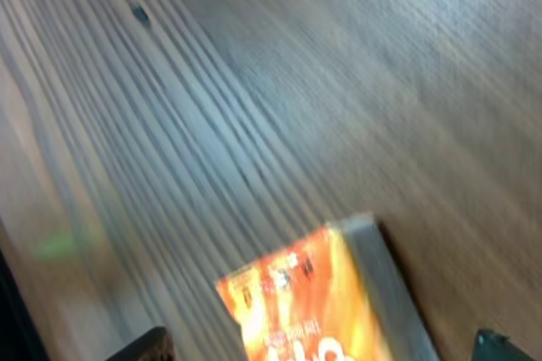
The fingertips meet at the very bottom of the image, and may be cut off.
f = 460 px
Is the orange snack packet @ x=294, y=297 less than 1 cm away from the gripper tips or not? no
